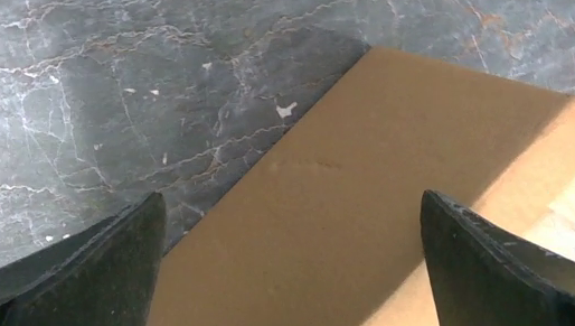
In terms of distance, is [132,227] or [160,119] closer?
[132,227]

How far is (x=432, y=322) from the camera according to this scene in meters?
0.158

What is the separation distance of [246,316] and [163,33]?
12.2cm

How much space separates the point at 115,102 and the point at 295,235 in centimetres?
9.7

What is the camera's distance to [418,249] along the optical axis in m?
0.152

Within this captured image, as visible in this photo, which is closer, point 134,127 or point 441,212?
point 441,212

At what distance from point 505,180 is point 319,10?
0.417 feet

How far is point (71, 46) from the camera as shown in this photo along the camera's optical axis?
0.644 feet

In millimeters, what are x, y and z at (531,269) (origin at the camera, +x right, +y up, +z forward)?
(44, -19, 86)

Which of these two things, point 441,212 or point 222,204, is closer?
point 441,212

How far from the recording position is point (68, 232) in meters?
0.223

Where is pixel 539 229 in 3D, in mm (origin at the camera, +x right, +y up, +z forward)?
(83, -22, 158)

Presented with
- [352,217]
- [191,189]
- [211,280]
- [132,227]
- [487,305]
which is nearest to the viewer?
[487,305]

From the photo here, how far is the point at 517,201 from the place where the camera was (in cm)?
15.2

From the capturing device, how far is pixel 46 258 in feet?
0.314

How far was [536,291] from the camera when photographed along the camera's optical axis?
0.254ft

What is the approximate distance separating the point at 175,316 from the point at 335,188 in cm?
8.7

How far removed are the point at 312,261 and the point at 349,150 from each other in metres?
0.052

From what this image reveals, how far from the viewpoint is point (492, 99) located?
17.1 centimetres

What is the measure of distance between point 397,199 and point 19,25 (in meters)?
0.158

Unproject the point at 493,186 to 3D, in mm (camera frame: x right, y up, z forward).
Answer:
(64, -7, 148)

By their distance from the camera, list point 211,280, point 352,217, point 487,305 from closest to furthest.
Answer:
1. point 487,305
2. point 352,217
3. point 211,280

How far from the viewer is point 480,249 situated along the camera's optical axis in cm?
10.0
